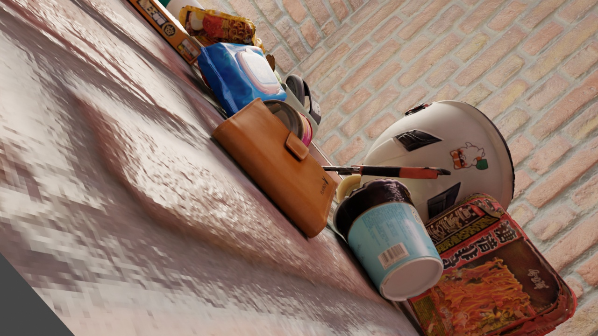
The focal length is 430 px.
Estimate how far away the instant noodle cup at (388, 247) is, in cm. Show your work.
Endpoints: (359, 187), (423, 292)
True size ~ 15.1 cm
Size in pixels = sqrt((423 - 359)**2 + (292 - 187)**2) = 123 px
Depth = focal length * true size / size in pixels = 430 * 15.1 / 123 = 52.8 cm
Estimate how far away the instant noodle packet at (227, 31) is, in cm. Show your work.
Endpoints: (182, 25), (260, 39)
True size ~ 11.7 cm
Size in pixels = sqrt((260 - 182)**2 + (39 - 25)**2) = 79 px
Depth = focal length * true size / size in pixels = 430 * 11.7 / 79 = 63.7 cm
